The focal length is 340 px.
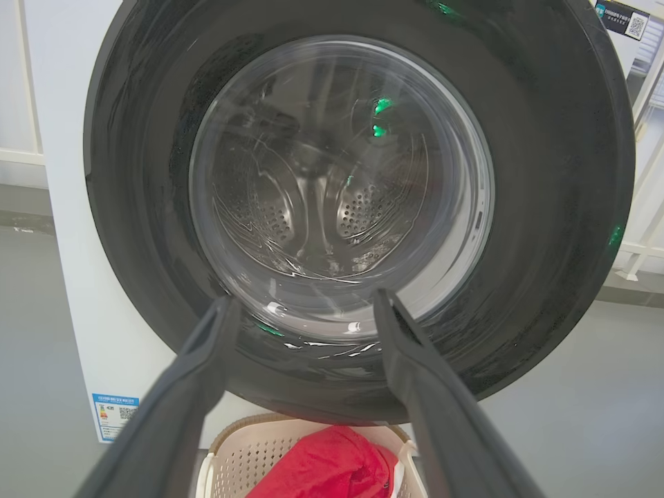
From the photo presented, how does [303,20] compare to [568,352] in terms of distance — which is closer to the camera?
[303,20]

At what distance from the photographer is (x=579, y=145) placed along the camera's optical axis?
0.842 feet

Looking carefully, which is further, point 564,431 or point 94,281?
point 564,431

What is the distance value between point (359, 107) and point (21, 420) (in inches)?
27.39

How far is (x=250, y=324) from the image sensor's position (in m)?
0.39

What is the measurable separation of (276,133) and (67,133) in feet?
0.66

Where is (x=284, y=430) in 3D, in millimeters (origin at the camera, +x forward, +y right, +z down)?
(471, -66, 255)

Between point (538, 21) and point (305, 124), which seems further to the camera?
point (305, 124)

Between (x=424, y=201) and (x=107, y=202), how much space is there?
12.89 inches

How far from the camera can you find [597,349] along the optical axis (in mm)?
1044

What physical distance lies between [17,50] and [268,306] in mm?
1039

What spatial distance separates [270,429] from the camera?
46.4cm

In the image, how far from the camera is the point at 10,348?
0.62 m

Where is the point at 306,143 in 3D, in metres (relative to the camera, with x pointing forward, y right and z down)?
(0.355, -0.027, -0.113)

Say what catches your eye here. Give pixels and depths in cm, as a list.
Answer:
- door (358,207): 39.1 cm

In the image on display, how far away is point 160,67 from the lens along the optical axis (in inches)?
10.58

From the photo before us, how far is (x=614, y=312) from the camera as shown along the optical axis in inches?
48.94

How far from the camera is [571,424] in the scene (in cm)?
74.1
